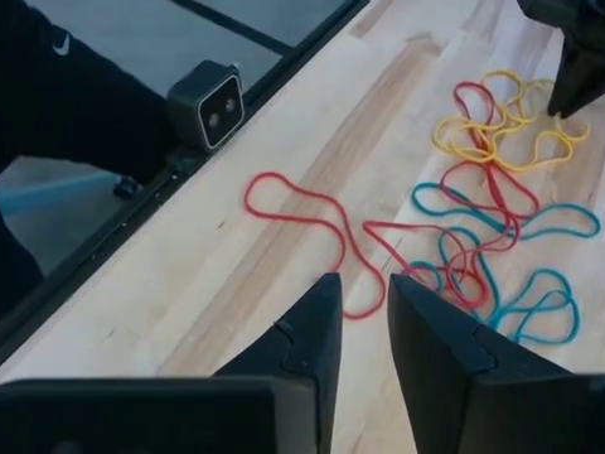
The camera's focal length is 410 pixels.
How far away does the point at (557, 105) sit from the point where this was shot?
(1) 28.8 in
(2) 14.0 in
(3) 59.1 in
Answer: 2
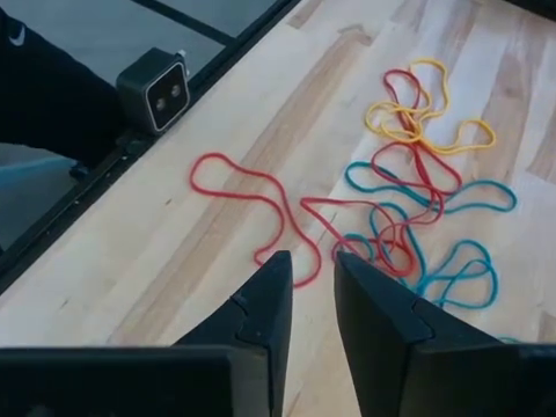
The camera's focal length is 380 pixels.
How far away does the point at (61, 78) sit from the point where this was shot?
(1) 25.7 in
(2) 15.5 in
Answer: 1
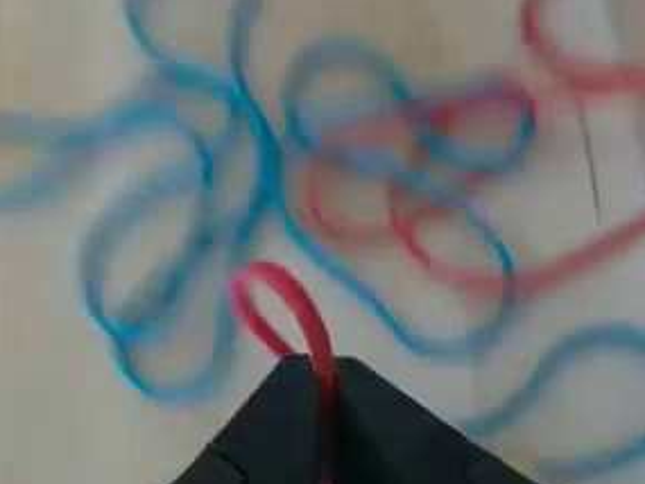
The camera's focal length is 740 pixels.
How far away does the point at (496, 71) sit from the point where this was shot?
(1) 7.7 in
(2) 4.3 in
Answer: 1
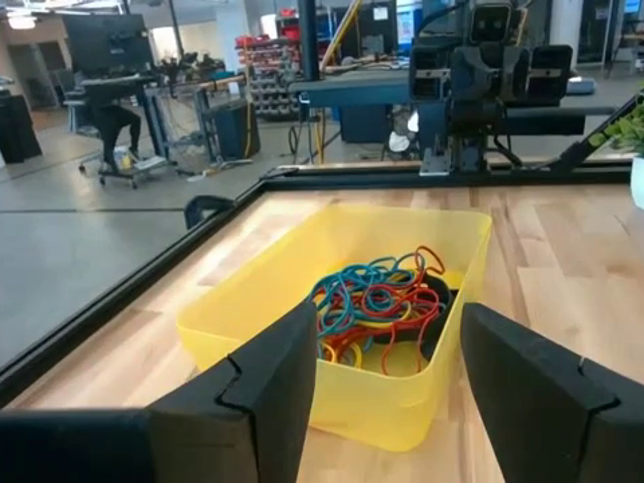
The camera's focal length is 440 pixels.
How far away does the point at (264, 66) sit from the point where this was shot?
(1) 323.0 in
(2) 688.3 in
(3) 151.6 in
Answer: 3
